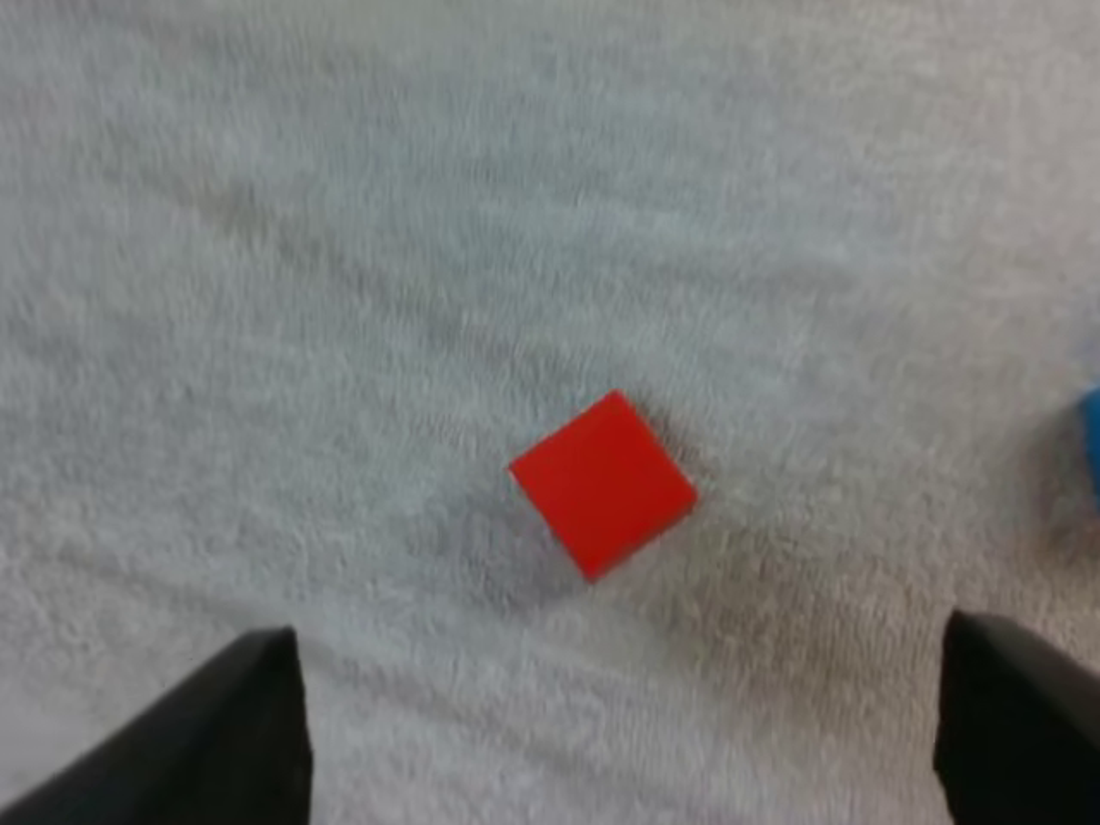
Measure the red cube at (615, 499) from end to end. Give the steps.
Real span ≈ 3.9 cm
Opposite edges: (564, 426), (645, 541)
Span in the image = √((645 − 564)² + (541 − 426)²) = 141 px
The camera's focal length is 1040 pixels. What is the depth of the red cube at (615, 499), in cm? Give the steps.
Distance from the camera = focal length × real span / span in the image = 1040 × 3.9 / 141 = 28.8 cm
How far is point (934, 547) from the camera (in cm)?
31.0
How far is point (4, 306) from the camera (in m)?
0.343
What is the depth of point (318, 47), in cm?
35.3
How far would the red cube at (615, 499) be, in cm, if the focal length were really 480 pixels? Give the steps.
Distance from the camera = focal length × real span / span in the image = 480 × 3.9 / 141 = 13.3 cm
